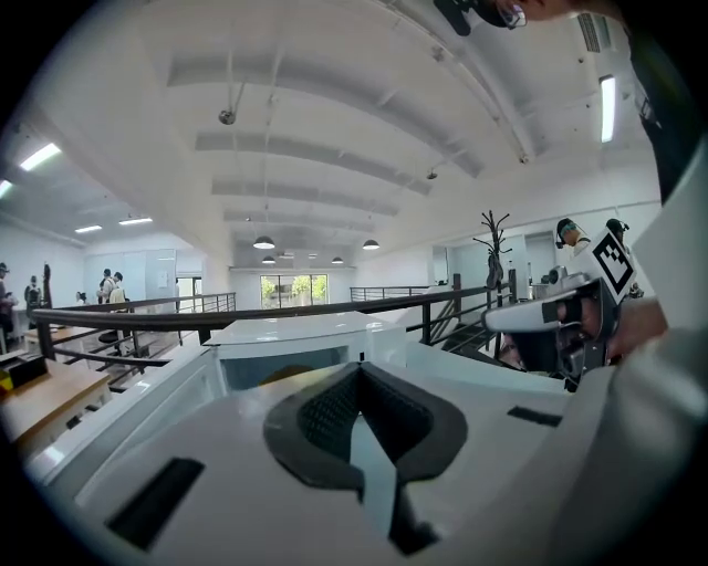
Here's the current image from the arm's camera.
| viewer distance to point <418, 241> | 4.95 m |
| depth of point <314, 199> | 4.18 m |
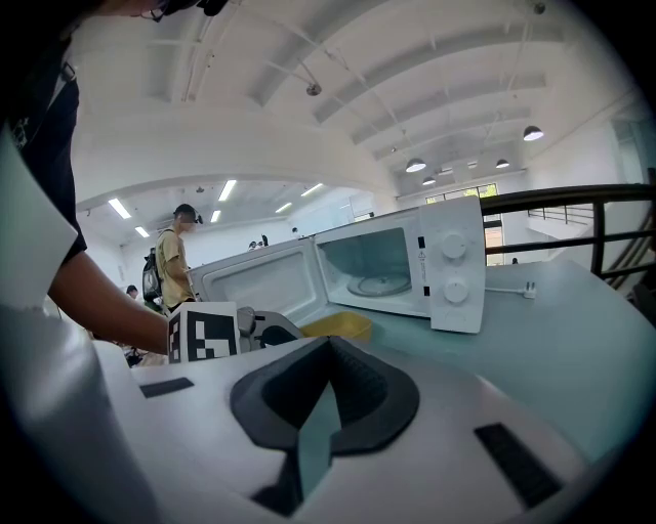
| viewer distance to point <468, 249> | 0.19 m |
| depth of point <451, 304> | 0.23 m |
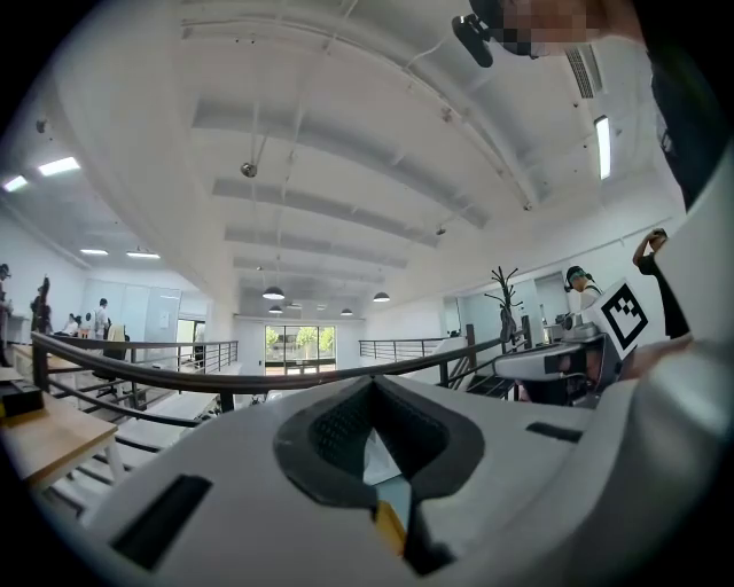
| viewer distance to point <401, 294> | 5.77 m |
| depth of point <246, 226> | 3.42 m |
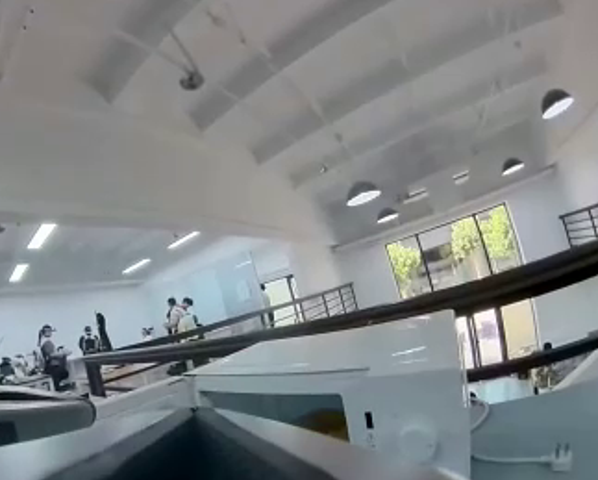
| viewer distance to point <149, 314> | 4.71 m |
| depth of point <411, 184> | 5.88 m |
